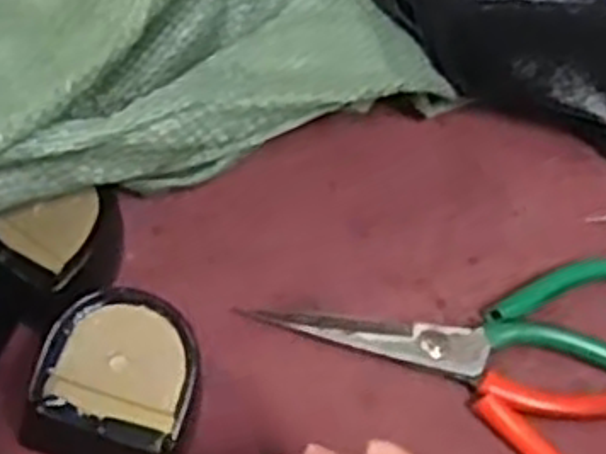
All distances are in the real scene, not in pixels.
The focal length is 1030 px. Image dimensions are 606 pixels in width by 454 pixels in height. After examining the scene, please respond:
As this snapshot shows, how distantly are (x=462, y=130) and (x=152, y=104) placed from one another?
16.3cm

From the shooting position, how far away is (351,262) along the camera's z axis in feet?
1.484

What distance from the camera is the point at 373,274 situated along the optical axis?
451mm

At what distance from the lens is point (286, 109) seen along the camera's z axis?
1.298 feet

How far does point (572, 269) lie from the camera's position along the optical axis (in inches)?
18.42

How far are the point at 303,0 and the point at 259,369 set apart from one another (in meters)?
0.155

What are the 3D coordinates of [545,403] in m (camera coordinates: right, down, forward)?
(0.090, 0.069, 0.432)

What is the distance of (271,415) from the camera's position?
41.6cm

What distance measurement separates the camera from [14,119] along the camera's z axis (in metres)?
0.350

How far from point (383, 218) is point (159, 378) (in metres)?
0.136

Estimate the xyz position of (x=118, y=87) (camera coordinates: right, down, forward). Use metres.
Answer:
(-0.077, -0.059, 0.428)

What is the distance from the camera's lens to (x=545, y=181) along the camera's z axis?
19.23 inches

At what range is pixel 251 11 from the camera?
1.479 ft

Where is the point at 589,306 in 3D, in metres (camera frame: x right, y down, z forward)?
(0.114, 0.033, 0.466)

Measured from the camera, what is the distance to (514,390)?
0.430 meters

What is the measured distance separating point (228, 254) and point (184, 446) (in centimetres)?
8.6
